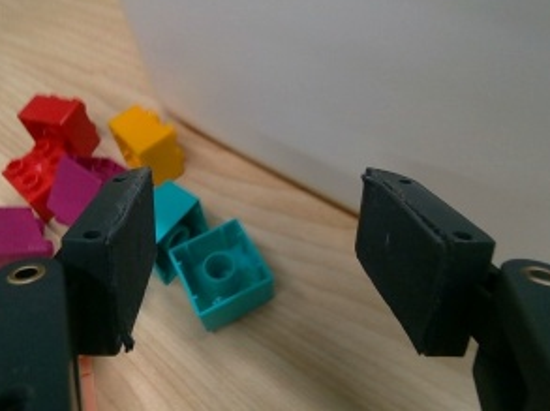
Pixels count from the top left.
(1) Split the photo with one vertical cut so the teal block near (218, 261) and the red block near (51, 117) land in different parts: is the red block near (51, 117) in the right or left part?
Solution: left
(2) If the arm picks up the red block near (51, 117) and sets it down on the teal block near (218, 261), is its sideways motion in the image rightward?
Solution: yes
